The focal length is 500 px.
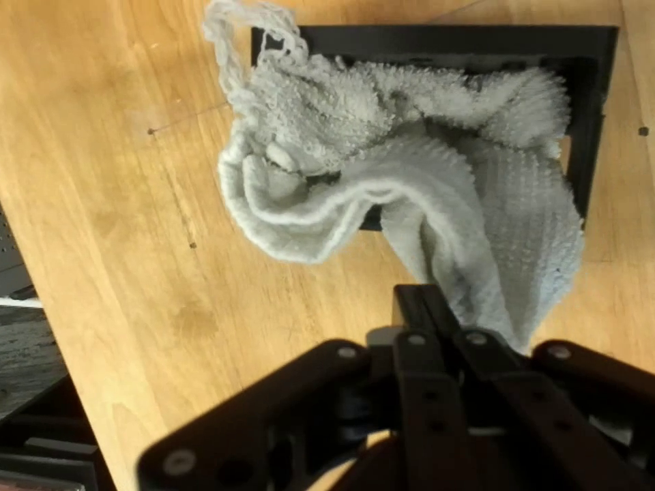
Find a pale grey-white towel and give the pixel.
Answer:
(418,164)

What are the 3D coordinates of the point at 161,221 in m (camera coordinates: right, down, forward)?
(-0.125, -0.018, 0.376)

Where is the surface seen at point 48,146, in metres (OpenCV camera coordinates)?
(-0.213, -0.075, 0.380)

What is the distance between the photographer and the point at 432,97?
0.210 m

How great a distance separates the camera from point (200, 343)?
1.290 feet

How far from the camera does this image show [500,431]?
0.097 metres

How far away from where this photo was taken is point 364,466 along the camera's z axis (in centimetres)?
8.8

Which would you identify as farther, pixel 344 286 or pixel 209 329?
pixel 209 329

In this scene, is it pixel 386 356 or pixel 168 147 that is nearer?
pixel 386 356

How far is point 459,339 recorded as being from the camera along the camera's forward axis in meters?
0.127

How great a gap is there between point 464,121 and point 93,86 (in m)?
0.278

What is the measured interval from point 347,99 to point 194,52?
0.593 feet

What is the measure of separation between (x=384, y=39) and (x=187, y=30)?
0.653 feet

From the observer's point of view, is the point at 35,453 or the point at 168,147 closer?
the point at 168,147

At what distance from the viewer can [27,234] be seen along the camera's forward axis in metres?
0.402

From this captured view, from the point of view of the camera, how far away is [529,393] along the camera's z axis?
9.7 centimetres

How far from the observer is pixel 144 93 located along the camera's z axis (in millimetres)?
355

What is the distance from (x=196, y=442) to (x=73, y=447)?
1.160 m
